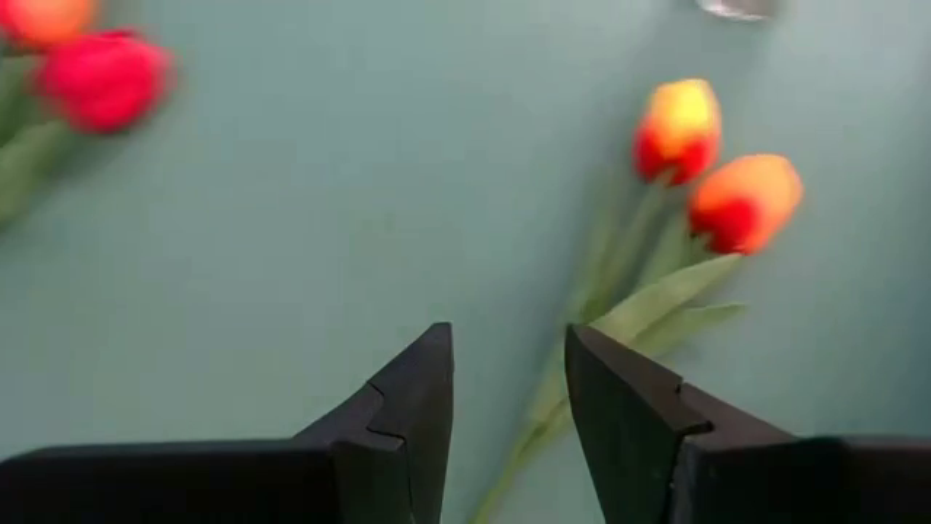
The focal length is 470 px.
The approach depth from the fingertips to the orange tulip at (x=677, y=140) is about 4.1 inches.
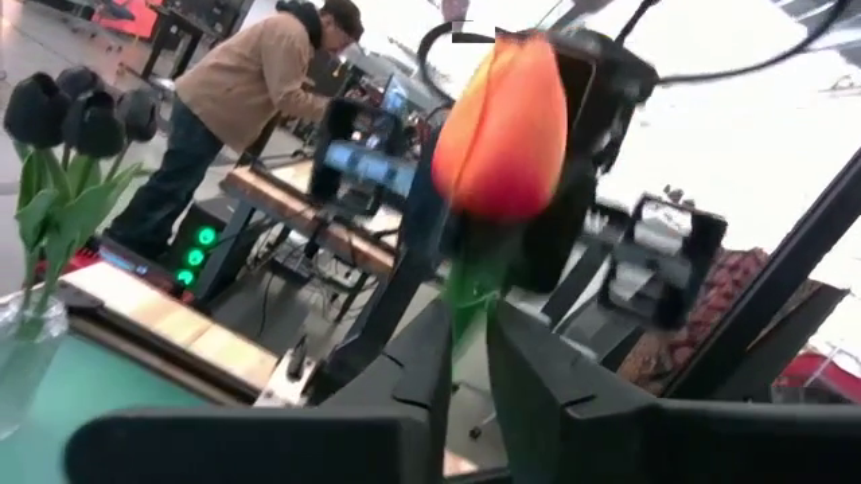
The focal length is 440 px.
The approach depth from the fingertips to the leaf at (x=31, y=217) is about 7.7 inches.
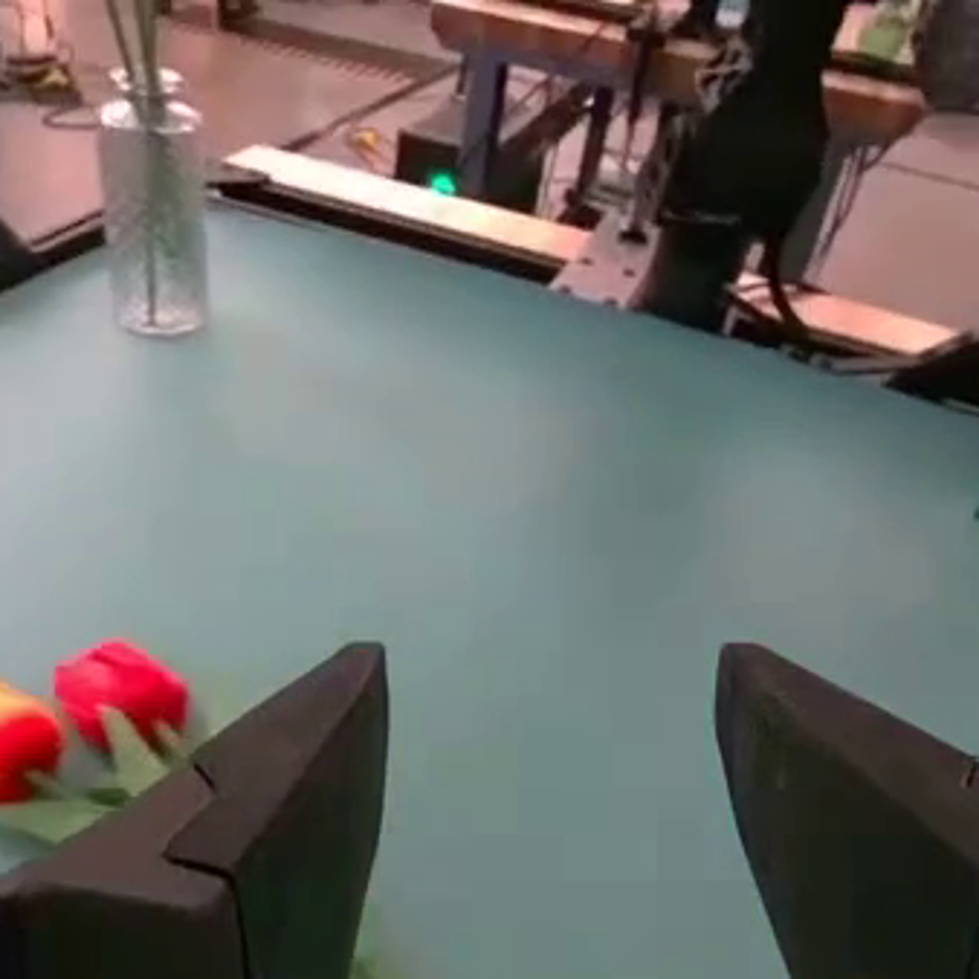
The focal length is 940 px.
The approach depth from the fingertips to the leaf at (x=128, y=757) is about 5.8 inches.
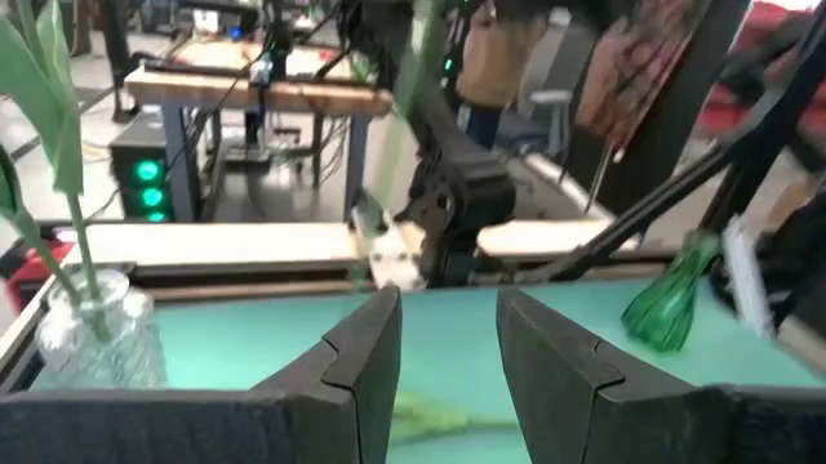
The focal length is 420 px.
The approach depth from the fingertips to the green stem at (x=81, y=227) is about 3.3 inches.
